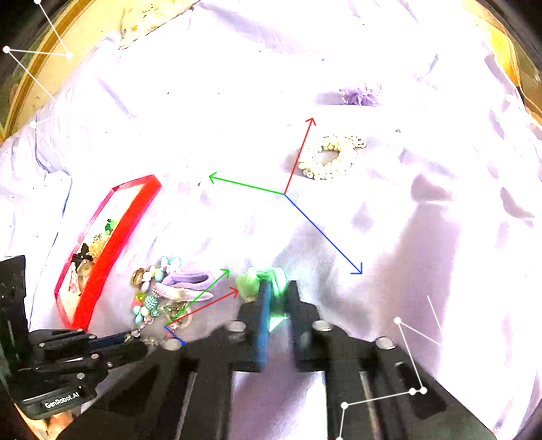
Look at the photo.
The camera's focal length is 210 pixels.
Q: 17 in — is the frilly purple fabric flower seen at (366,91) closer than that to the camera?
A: Yes
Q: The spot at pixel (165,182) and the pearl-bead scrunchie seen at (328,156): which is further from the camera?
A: spot at pixel (165,182)
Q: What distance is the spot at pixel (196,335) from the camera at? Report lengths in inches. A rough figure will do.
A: 5
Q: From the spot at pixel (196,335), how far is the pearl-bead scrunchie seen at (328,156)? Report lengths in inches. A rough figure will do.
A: 8
